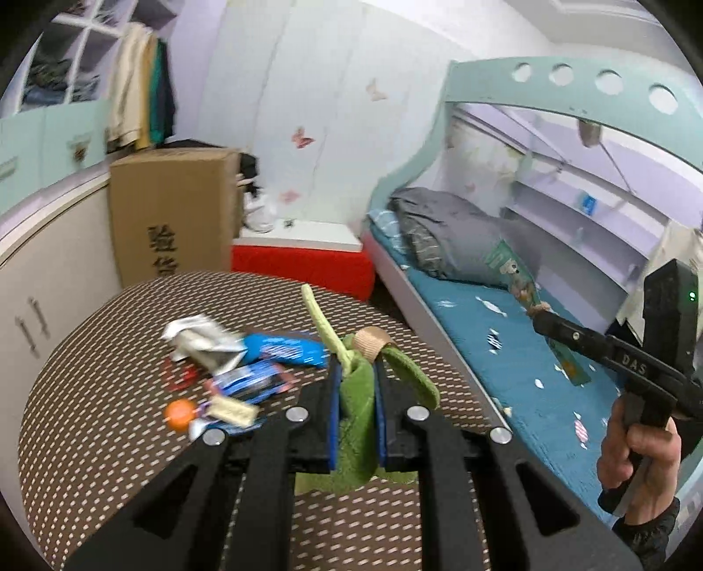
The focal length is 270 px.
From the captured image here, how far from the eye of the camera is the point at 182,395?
0.221 meters

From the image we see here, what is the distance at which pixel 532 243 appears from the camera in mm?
1366

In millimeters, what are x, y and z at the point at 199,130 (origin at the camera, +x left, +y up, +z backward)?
(834, 882, -1094)

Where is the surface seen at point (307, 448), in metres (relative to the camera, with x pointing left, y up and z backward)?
(0.014, -0.047, -0.071)

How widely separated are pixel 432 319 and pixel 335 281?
2.093ft

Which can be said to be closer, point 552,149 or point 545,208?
point 552,149

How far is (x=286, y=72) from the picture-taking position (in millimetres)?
1058

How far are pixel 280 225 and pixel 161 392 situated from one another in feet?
4.463

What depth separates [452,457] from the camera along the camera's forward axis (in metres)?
0.060

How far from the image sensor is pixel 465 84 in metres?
1.106

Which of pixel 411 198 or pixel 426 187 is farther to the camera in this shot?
pixel 426 187

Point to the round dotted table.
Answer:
[88, 395]

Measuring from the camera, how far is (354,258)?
56.86 inches

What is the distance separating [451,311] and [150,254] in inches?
46.48

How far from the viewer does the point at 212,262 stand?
34.48 inches

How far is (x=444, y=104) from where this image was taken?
4.346 ft

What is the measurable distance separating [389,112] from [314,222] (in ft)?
2.737

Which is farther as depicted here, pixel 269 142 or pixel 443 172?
pixel 443 172
